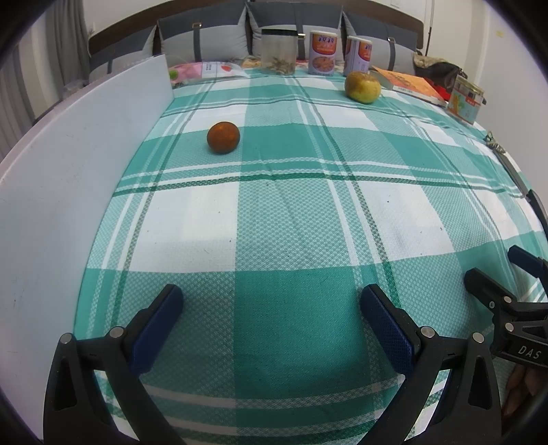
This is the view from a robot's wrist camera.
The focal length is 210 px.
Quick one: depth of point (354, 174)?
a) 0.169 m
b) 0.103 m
a) 0.169 m

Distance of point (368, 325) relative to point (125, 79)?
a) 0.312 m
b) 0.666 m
a) 0.312 m

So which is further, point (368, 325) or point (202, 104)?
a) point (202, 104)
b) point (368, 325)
a) point (202, 104)

